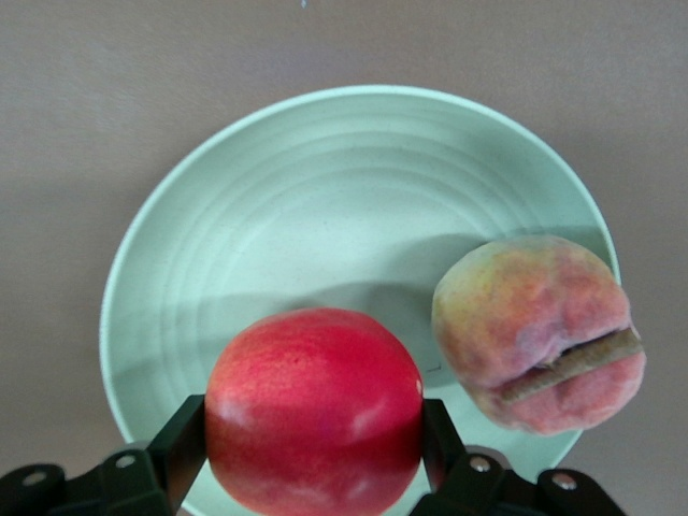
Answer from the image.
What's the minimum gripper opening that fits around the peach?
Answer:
approx. 6.6 centimetres
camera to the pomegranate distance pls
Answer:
approx. 12.7 centimetres
